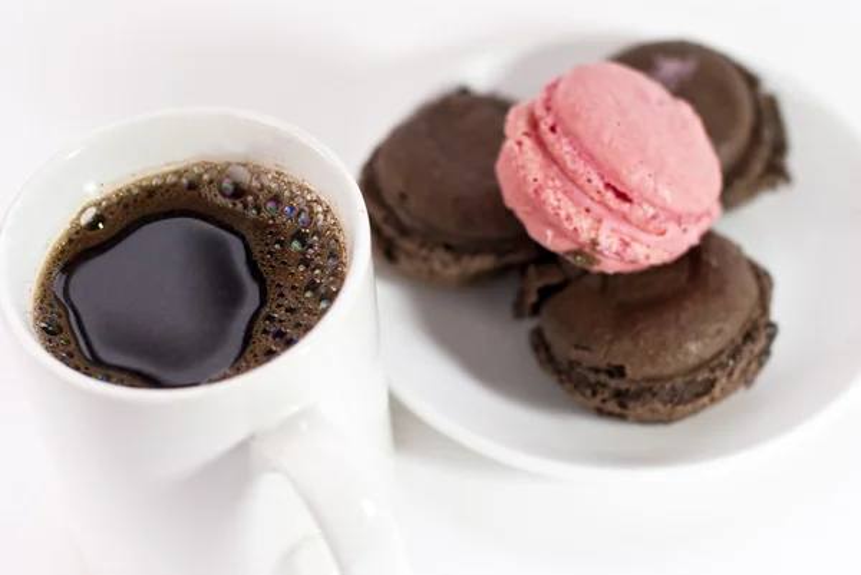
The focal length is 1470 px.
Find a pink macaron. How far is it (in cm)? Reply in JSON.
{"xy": [609, 171], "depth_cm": 31.0}
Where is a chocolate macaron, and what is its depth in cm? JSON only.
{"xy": [653, 330], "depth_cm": 31.1}
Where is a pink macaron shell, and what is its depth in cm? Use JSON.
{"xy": [574, 207], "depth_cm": 31.2}
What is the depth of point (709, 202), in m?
0.322
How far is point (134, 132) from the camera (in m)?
0.258
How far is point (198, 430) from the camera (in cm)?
23.3
